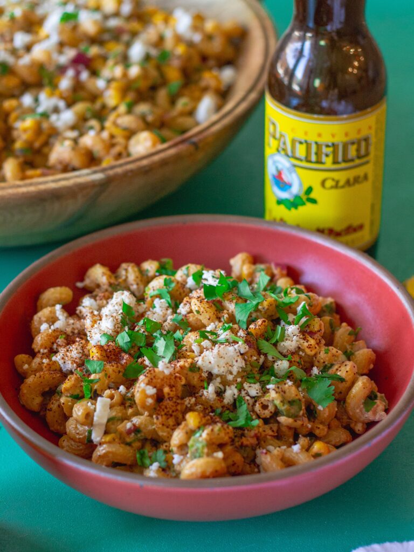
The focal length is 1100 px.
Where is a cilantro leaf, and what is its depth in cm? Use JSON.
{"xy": [319, 390], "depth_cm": 46.9}
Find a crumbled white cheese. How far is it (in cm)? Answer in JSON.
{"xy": [221, 360], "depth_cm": 46.2}
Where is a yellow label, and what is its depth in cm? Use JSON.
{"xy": [325, 171], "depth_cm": 56.0}
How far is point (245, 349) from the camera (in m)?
0.469
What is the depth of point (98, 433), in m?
0.452
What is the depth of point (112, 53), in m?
0.705
